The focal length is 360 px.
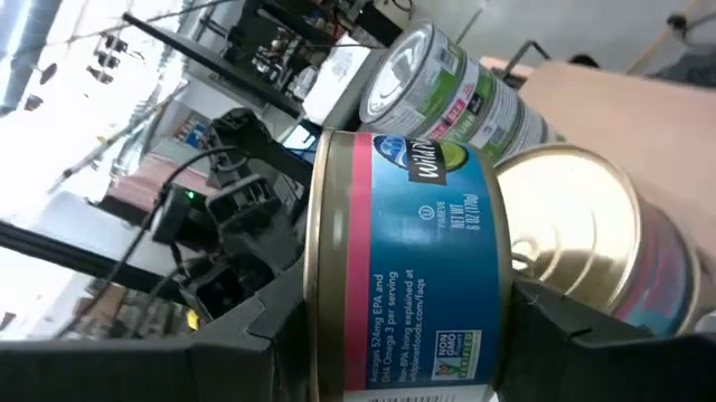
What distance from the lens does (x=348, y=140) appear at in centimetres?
9.6

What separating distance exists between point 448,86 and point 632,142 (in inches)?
6.75

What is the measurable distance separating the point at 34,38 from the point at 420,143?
4.127 metres

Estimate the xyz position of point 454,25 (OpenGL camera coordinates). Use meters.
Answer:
(0.796, 1.568, -3.151)

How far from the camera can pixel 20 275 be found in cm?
294.5

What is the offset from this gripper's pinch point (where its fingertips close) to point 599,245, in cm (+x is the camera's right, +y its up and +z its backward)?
(6.6, 0.5, -0.7)

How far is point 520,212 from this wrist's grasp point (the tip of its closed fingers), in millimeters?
60

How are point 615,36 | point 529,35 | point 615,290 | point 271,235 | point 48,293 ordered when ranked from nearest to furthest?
1. point 615,290
2. point 271,235
3. point 615,36
4. point 529,35
5. point 48,293

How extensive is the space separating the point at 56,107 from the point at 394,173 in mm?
4477

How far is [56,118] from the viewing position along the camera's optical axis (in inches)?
132.95

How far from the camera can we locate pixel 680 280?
125 mm

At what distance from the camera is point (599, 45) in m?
1.696

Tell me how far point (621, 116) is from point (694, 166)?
0.080m

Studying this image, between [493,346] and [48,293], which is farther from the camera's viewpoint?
[48,293]

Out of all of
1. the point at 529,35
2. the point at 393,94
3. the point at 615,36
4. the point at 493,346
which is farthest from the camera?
the point at 529,35

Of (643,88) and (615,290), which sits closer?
(615,290)

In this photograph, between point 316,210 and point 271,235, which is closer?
point 316,210

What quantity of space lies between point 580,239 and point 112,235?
4134mm

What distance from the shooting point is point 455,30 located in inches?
122.20

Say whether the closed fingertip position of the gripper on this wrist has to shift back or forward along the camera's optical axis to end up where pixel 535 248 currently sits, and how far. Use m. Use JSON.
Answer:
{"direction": "forward", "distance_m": 0.020}

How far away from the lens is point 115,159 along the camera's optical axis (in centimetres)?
377.6

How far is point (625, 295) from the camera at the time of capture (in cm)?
10.9

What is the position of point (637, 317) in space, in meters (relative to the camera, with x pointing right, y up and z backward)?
(0.086, -0.036, -0.113)

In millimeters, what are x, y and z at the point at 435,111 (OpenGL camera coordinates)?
(48, 63, -243)

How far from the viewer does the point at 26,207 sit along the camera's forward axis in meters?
3.157

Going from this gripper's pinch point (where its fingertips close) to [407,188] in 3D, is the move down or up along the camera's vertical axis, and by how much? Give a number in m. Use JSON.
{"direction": "up", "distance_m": 0.022}

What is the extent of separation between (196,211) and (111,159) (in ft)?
13.746
